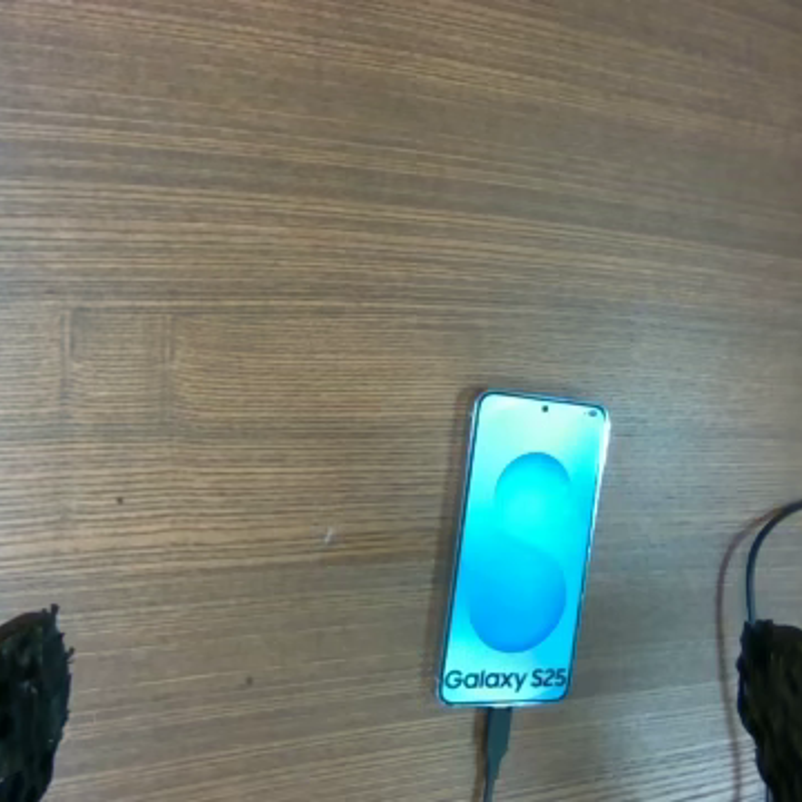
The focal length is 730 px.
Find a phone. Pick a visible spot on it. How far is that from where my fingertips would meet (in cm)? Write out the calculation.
Where the fingertips would meet: pixel (410, 658), depth ≈ 9.5 cm
Phone: pixel (538, 435), depth ≈ 33.5 cm
Forward = object depth - fingertip depth = 33.5 - 9.5 = 24.0 cm
Right of the fingertips ≈ 5.6 cm
Down from the fingertips ≈ -1.9 cm
Total distance = √(forward² + right² + down²) = √(24.0² + 5.6² + (-1.9)²) = 24.7 cm
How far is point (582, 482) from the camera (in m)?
0.345
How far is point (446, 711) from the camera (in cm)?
33.9
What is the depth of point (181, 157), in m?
0.282
